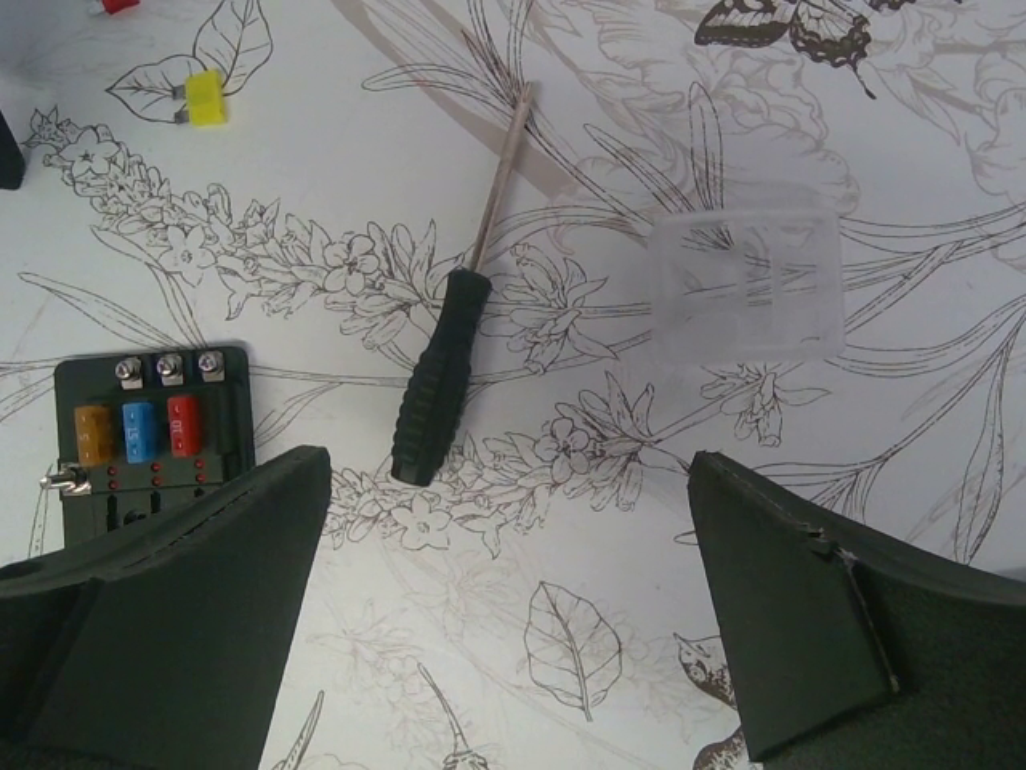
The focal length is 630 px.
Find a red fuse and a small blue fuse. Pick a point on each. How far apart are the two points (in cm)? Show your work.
Red fuse: at (183, 408), depth ≈ 19.9 cm
Small blue fuse: at (137, 416), depth ≈ 19.8 cm
Difference across the image ≈ 1.4 cm
Depth difference = 19.9 - 19.8 = 0.1 cm
Straight-line distance = √(difference across the image² + depth difference²) = √(1.4² + 0.1²) = 1.4 cm
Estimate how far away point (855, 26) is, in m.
0.22
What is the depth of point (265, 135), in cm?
23.0
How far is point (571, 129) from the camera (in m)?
0.23
